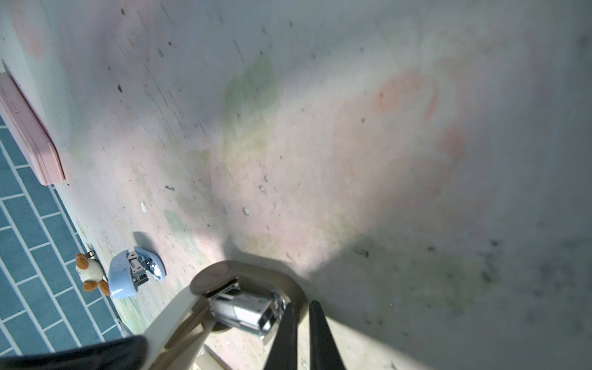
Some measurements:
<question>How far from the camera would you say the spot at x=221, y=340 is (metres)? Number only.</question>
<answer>0.186</answer>
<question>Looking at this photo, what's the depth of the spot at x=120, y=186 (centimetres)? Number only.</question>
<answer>21.8</answer>
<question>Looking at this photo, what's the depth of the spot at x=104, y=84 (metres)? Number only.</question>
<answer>0.159</answer>
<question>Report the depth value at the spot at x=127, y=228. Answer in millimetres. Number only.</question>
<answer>253</answer>
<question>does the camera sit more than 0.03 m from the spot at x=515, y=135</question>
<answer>Yes.</answer>
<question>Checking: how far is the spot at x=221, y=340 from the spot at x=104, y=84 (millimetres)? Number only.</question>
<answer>218</answer>
